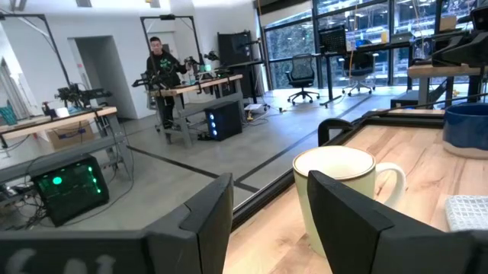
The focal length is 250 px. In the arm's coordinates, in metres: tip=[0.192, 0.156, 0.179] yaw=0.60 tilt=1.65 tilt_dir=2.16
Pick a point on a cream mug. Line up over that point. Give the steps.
Cream mug: pixel (345, 163)
Where the gripper would land: below the picture
Offset right in the picture ≈ 0.094 m
Offset up in the picture ≈ 0.165 m
Picture right, in the arm's axes = (cos(yaw), sin(yaw)) = (cos(0.60), sin(0.60)) = (0.825, 0.565)
Picture up, in the arm's axes = (-sin(yaw), cos(yaw)) = (-0.565, 0.825)
Move = offset right × picture right + offset up × picture up = 0.094 × (0.825, 0.565) + 0.165 × (-0.565, 0.825) = (-0.016, 0.189) m
New position = tip + move = (0.192, 0.156) + (-0.016, 0.189) = (0.176, 0.345) m
Length of the move = √((-0.016)² + 0.189²) = 0.190 m
Lined up before moving (within 0.02 m)? 0.190 ≥ 0.02, so no
